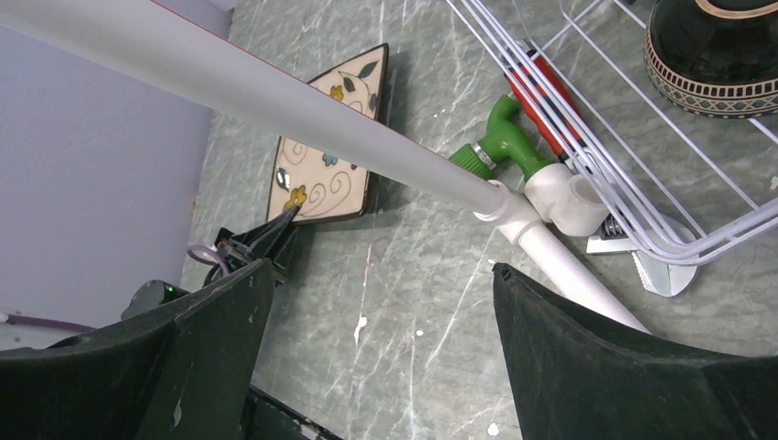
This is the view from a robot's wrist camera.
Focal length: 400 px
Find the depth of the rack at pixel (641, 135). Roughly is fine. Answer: 29cm
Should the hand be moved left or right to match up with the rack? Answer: right
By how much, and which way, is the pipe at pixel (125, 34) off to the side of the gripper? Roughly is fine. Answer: 7cm left
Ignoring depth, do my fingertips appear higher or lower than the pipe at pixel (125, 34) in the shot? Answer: lower
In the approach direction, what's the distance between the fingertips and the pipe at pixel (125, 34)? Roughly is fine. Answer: 3cm
